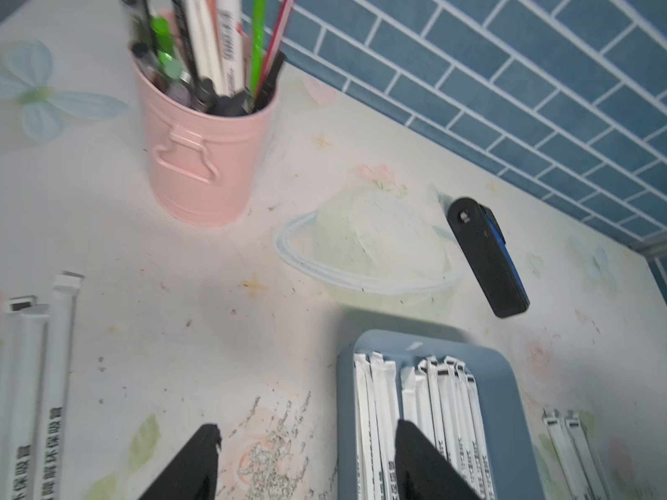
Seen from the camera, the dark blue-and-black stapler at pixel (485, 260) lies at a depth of 39.4 cm.
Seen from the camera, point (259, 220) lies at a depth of 28.5 cm.
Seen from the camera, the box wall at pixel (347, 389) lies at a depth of 23.5 cm.
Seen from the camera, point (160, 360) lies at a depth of 19.6 cm.
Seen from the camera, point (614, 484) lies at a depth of 36.2 cm.
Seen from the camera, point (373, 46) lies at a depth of 43.4 cm.
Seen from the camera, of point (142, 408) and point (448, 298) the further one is point (448, 298).
